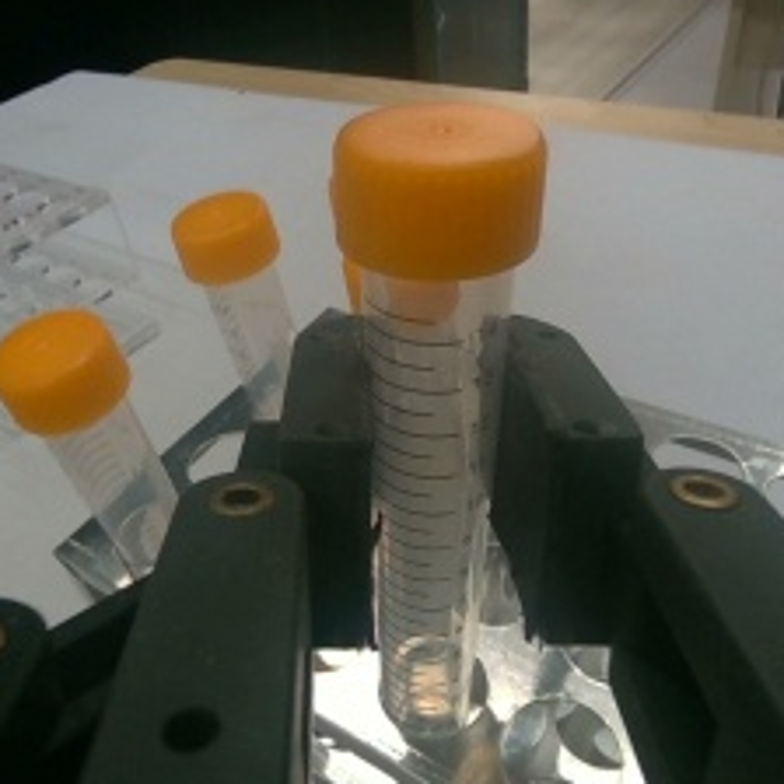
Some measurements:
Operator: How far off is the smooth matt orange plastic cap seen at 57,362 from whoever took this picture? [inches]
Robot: Approximately 4.9 inches.
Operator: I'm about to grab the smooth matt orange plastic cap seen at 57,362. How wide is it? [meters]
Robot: About 0.020 meters across.
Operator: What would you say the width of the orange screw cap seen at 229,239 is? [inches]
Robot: About 0.8 inches.
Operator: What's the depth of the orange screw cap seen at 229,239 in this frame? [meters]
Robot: It's 0.153 meters away.
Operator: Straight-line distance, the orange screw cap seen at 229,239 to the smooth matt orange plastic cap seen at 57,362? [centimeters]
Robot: Best guess: 4.5 centimeters.
